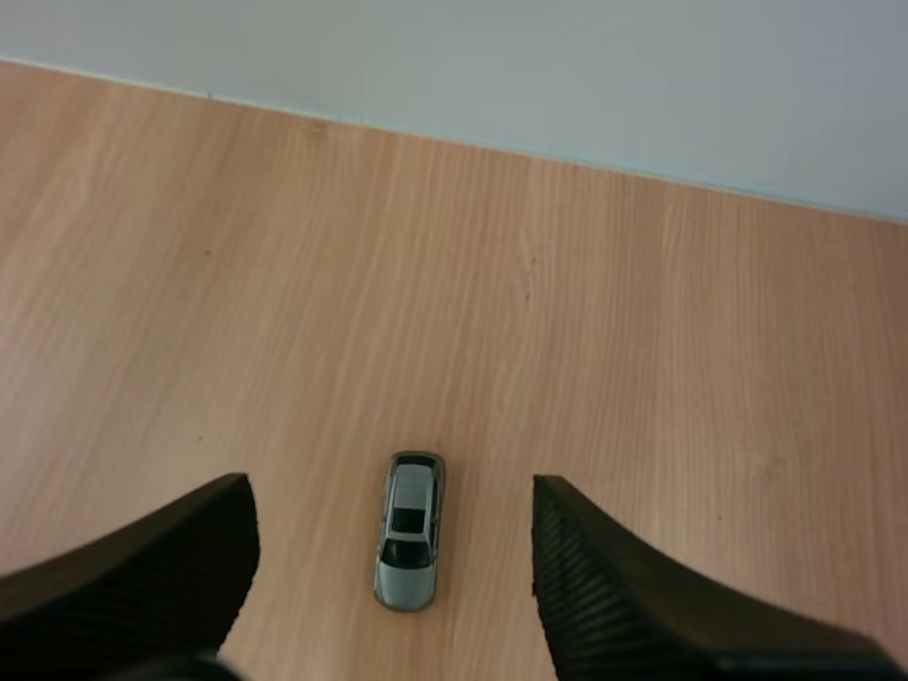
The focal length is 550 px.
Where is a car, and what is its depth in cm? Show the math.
Position in the image: (414, 483)
Opposite edges: (402, 611), (416, 451)
Size in pixels = √((416 − 402)² + (611 − 451)²) = 161 px
Actual size ≈ 6.7 cm
Distance from the camera = focal length × actual size ÷ size in pixels = 550 × 6.7 ÷ 161 = 22.9 cm
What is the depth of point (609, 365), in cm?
28.6
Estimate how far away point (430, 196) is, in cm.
31.8
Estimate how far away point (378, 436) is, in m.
0.267
